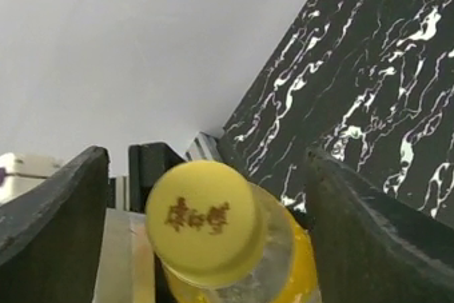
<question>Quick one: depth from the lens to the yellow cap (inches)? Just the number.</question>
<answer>5.3</answer>
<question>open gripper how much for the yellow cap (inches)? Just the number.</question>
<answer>1.1</answer>
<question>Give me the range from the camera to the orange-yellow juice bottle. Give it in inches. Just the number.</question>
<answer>5.2</answer>
